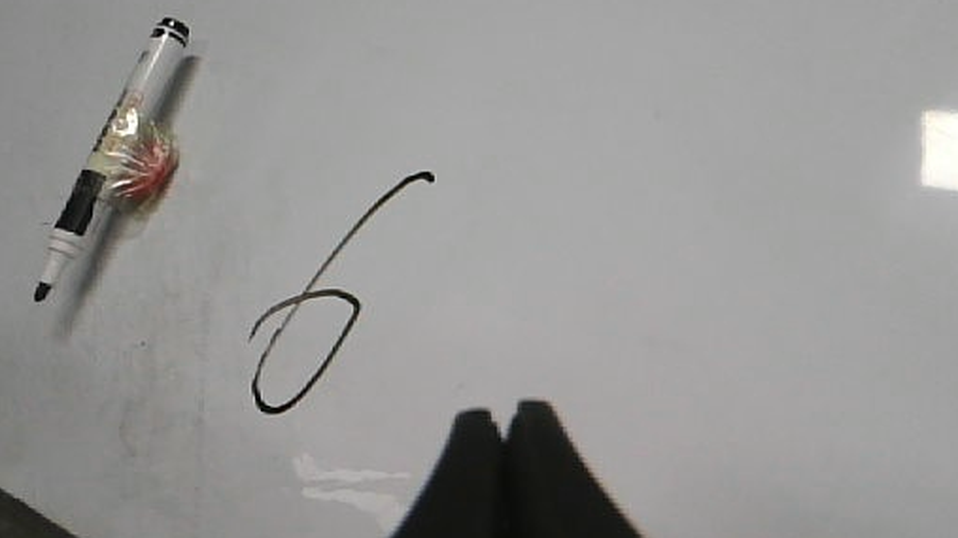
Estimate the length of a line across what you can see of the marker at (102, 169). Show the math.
Actual size ≈ 14.2 cm
Endpoints: (36, 301), (178, 21)
Apparent size = sqrt((178 - 36)^2 + (301 - 21)^2) = 314 px
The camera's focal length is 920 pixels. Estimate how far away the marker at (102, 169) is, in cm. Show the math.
Distance from the camera = focal length * actual size / apparent size = 920 * 14.2 / 314 = 41.6 cm
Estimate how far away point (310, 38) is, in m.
0.43
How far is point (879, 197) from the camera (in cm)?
26.5
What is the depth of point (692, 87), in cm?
31.1
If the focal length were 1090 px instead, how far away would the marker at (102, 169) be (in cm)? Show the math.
Distance from the camera = focal length * actual size / apparent size = 1090 * 14.2 / 314 = 49.3 cm
